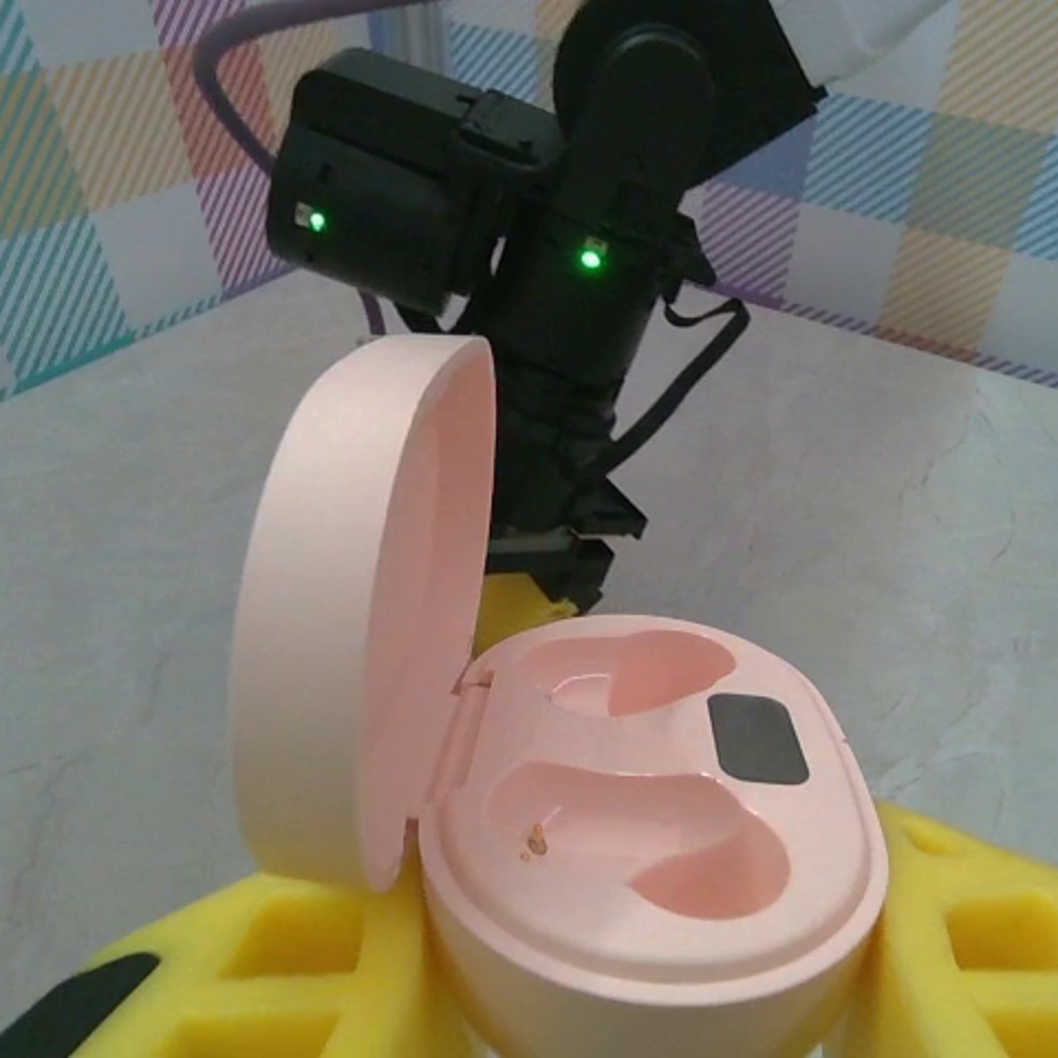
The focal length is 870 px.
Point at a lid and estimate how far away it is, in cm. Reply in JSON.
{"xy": [366, 549], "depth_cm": 5.4}
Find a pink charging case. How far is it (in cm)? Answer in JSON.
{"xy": [631, 803], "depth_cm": 7.6}
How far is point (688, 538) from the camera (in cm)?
48.6
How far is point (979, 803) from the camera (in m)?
0.364
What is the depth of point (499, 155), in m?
0.258
